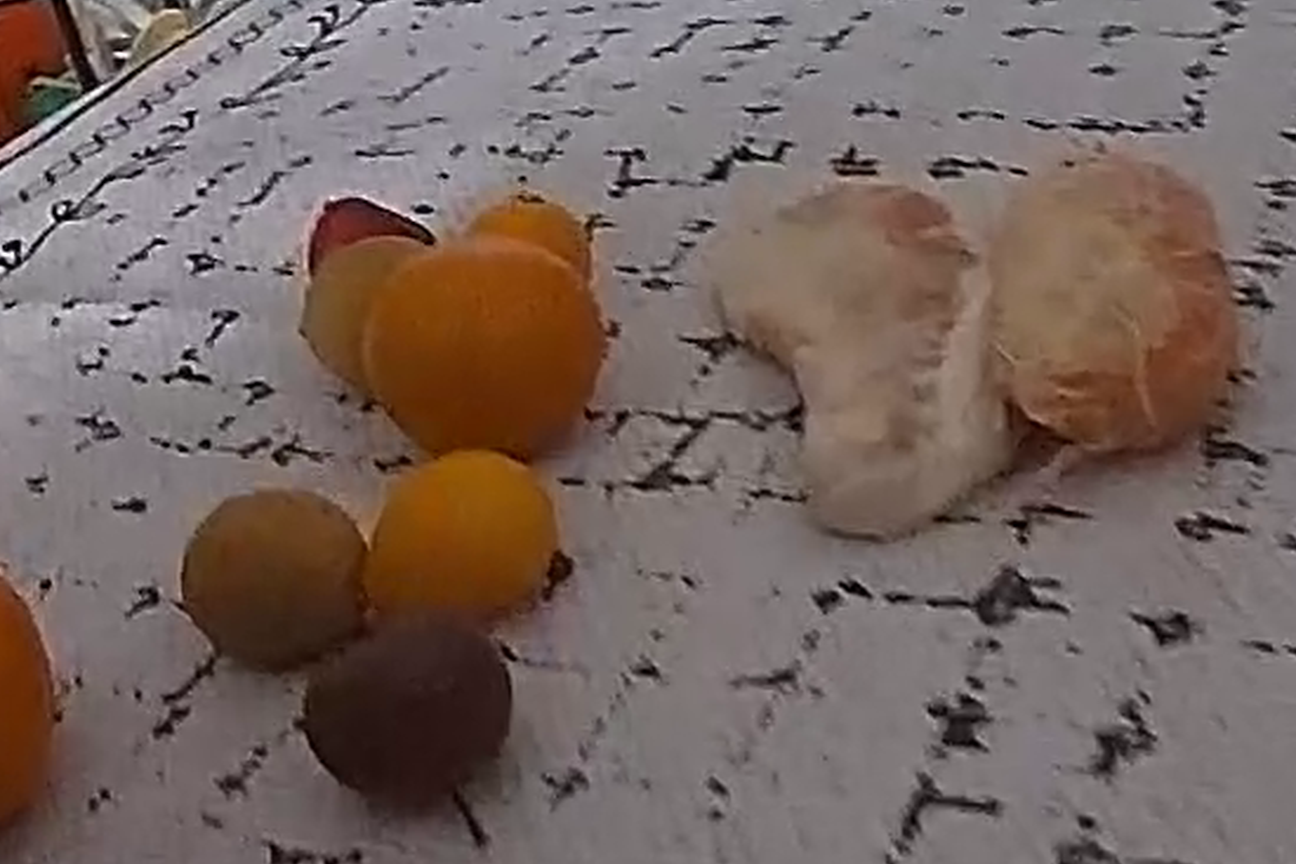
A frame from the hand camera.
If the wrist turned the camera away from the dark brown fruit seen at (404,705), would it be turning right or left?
right
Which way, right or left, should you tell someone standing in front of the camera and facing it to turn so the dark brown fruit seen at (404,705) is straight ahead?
right
